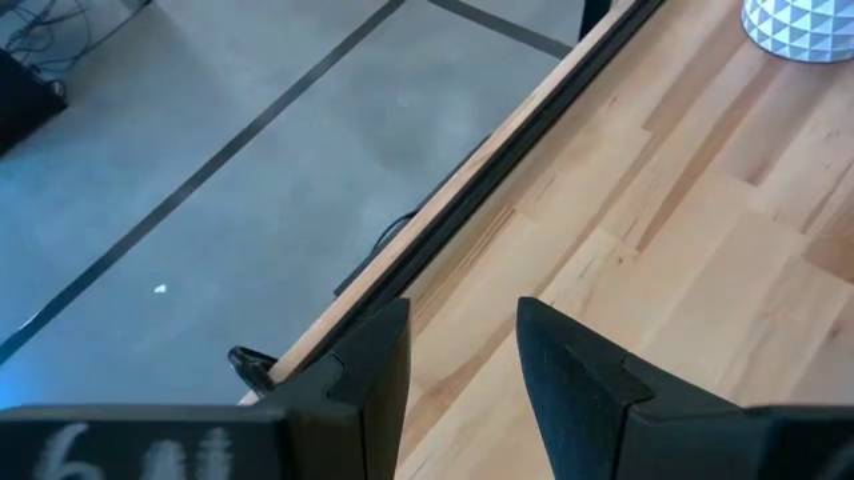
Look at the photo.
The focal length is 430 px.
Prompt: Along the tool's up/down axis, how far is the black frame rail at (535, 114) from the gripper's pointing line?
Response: 3.0 cm up

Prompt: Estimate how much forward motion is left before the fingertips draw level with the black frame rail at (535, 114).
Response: around 36.1 cm

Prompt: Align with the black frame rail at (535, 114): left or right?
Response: right

